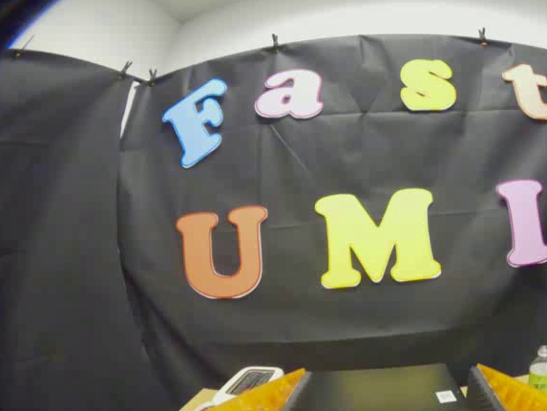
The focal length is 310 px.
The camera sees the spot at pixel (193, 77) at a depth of 116.0 centimetres.
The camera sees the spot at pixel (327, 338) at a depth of 79.7 centimetres.
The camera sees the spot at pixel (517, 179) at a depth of 73.9 centimetres.
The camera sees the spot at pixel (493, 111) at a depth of 82.3 centimetres.
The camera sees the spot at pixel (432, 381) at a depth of 43.2 centimetres.
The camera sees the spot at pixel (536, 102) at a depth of 75.9 centimetres.
